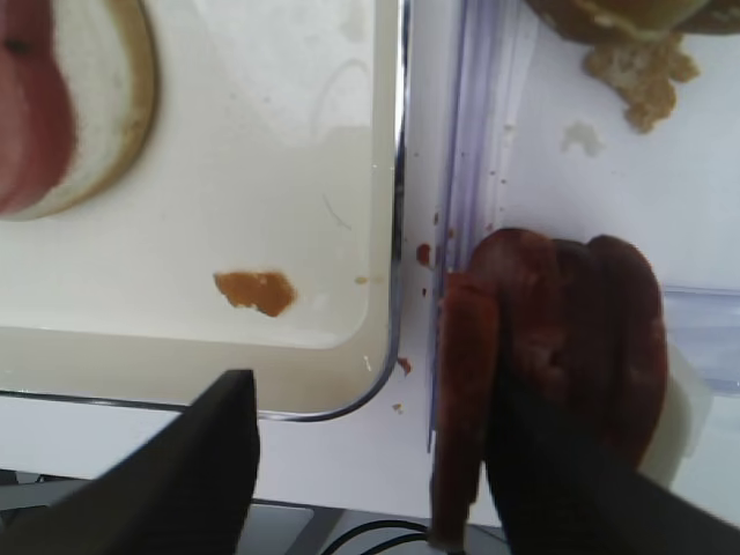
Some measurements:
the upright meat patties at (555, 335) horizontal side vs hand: right
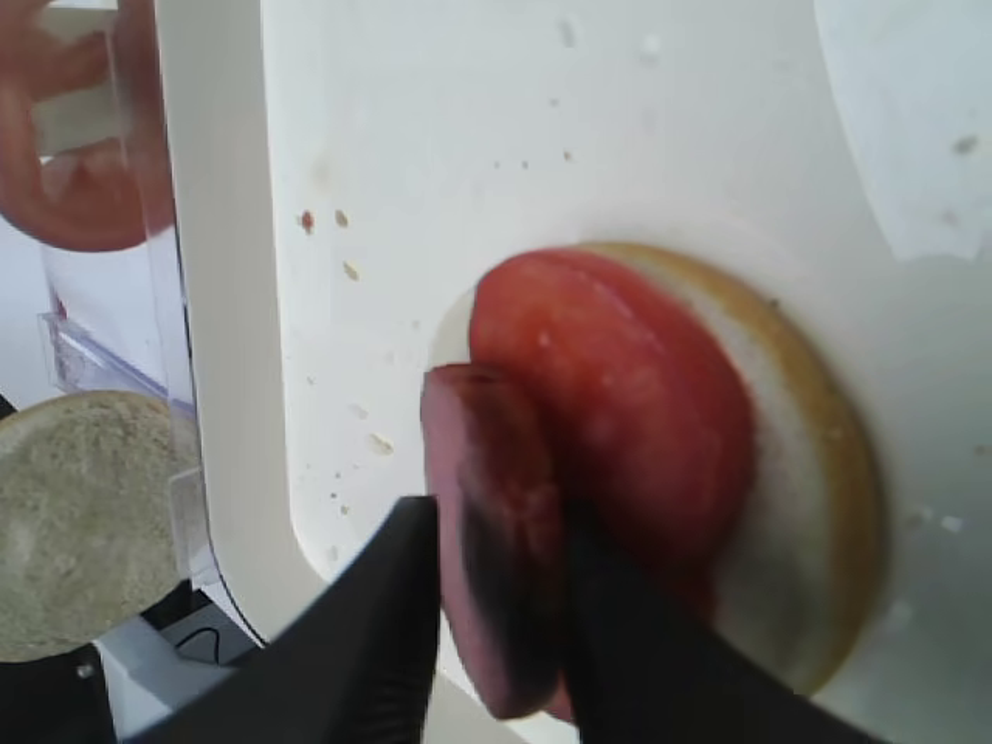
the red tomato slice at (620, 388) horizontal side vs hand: right
